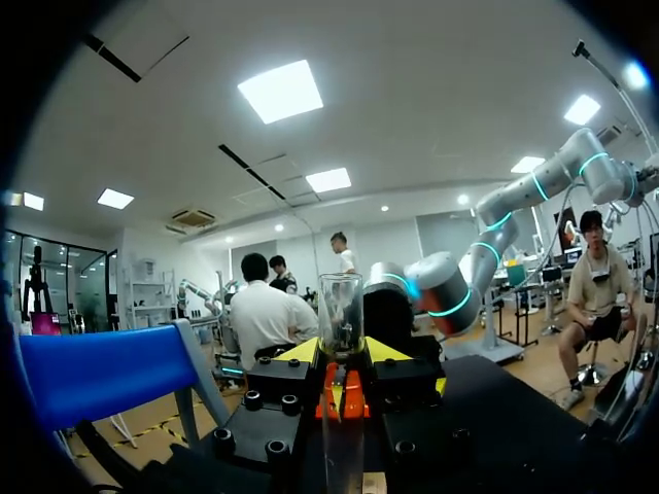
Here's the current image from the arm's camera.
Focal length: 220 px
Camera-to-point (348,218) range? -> 4.89 m
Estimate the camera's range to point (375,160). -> 2.76 m
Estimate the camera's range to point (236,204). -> 3.39 m
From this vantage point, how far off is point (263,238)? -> 5.48 m
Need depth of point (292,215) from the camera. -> 4.18 m
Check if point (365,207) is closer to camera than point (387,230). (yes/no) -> yes
